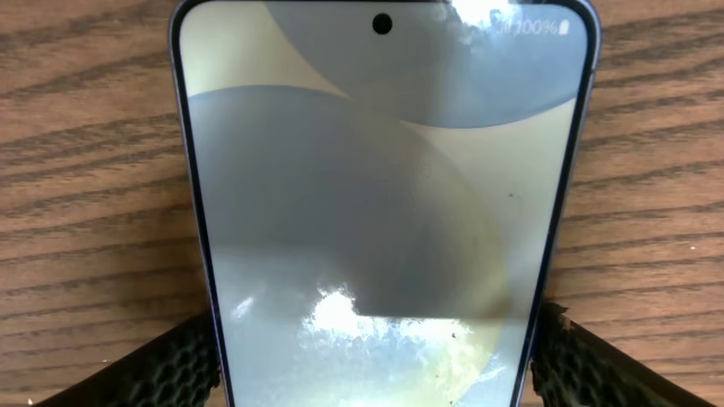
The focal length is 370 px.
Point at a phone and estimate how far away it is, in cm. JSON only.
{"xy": [382, 114], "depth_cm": 6.6}
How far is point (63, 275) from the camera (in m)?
0.090
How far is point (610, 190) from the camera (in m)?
0.082
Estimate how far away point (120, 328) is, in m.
0.096
